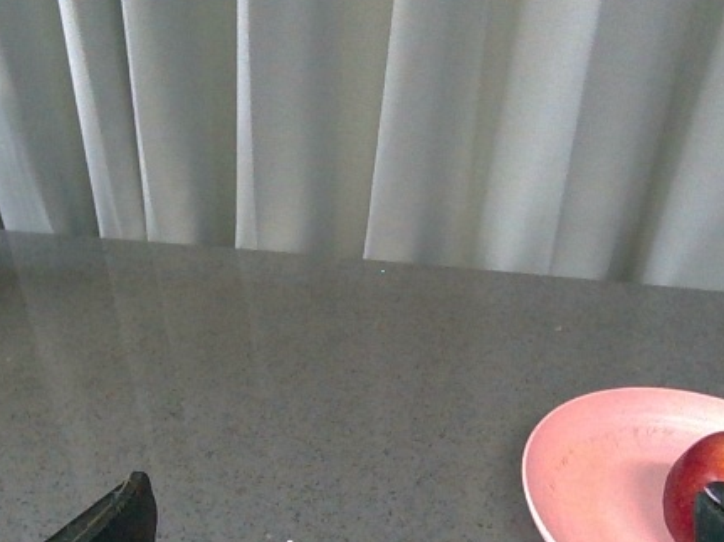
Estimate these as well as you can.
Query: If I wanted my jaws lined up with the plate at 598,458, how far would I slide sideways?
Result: 162 millimetres right
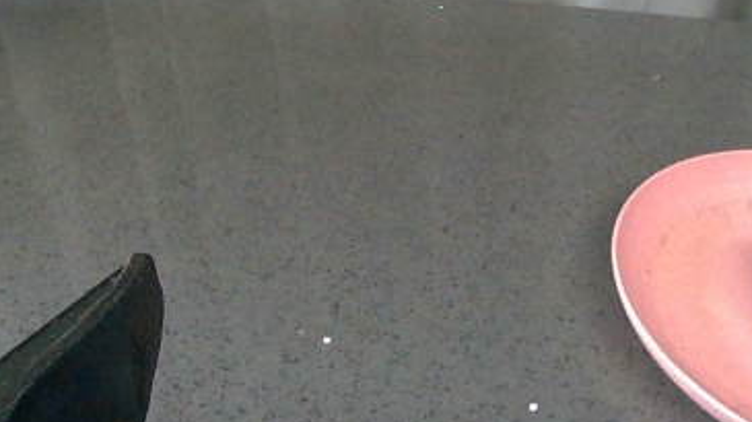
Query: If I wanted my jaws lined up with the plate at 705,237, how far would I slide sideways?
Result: 162 millimetres right
